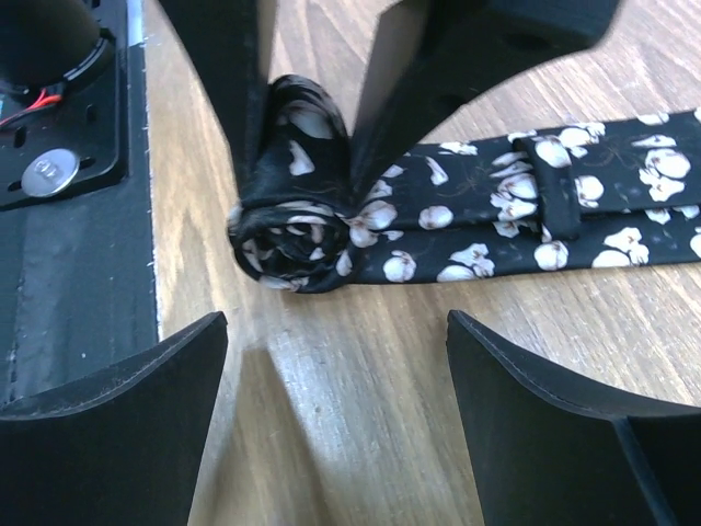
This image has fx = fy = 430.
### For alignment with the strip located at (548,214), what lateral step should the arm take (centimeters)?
Roughly 7.5 centimeters to the right for the strip located at (548,214).

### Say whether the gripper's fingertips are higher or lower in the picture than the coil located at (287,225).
The gripper's fingertips are lower in the picture.

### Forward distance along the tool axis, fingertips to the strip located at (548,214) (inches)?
1.1 inches forward.

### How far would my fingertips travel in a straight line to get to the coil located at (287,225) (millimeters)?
My estimate: 39 millimeters.

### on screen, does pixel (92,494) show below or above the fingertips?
Pixel (92,494) appears below the fingertips in the picture.

